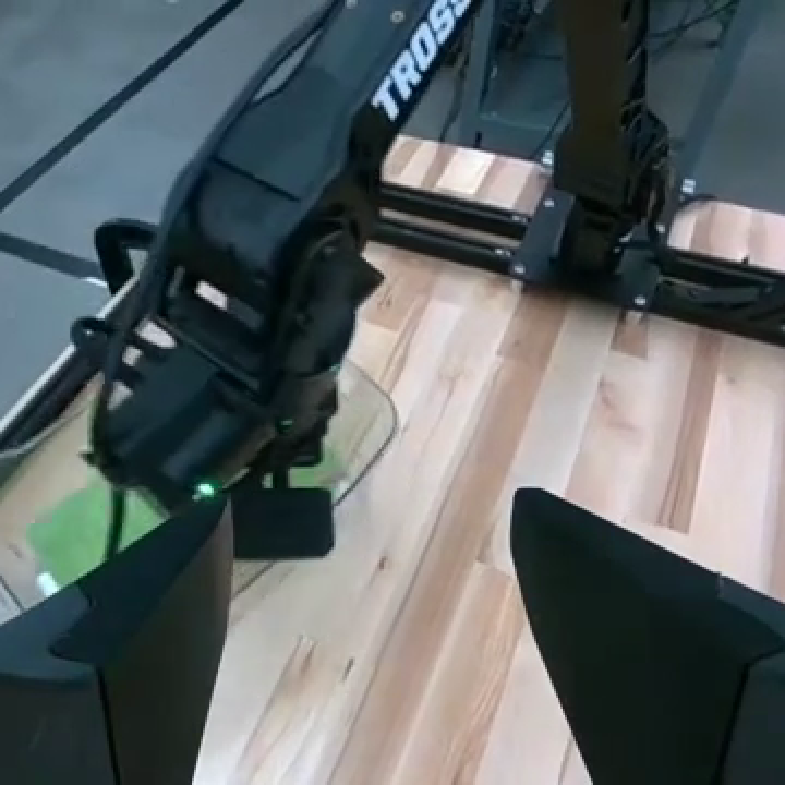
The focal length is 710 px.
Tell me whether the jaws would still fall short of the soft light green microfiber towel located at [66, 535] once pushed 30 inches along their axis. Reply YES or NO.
NO

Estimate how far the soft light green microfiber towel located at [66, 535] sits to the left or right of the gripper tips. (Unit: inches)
left: 7.2

